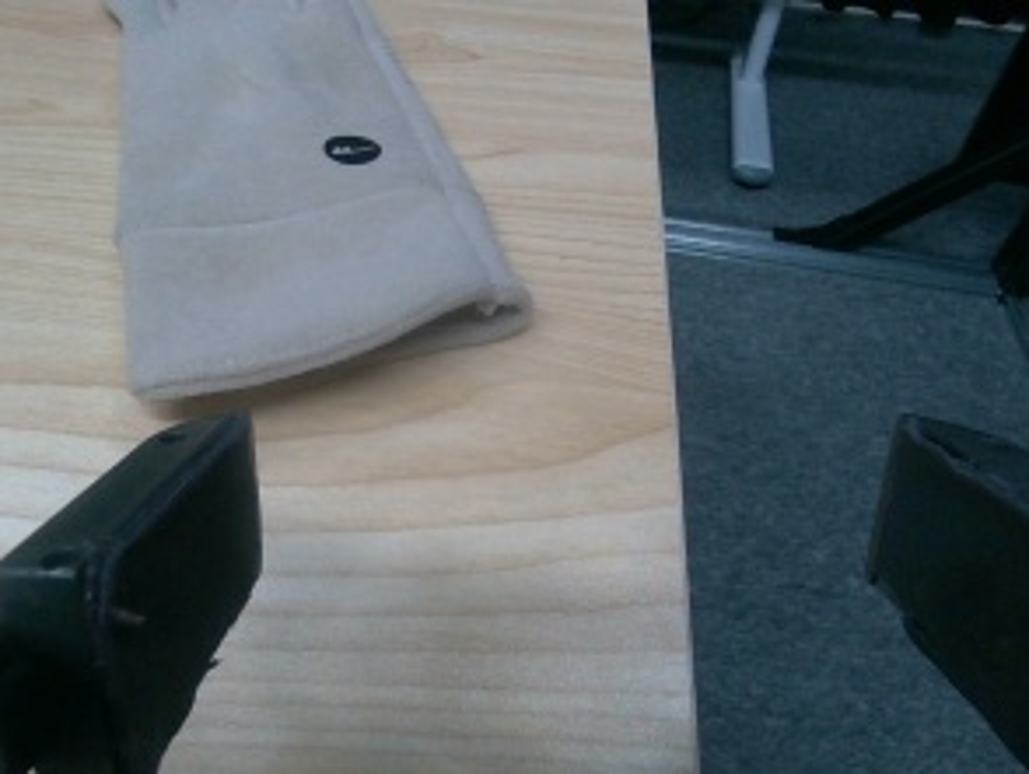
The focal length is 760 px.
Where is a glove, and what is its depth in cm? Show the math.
Pixel: (306, 236)
Edge pixels: (120, 201), (458, 169)
Apparent size = √((458 − 120)² + (201 − 169)²) = 340 px
Real size ≈ 8.5 cm
Distance from the camera = focal length × real size ÷ apparent size = 760 × 8.5 ÷ 340 = 19.0 cm
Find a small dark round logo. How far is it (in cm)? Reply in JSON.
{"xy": [348, 148], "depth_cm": 19.7}
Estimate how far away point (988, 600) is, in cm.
7.4
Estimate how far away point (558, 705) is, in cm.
11.8
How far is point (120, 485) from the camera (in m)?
0.08
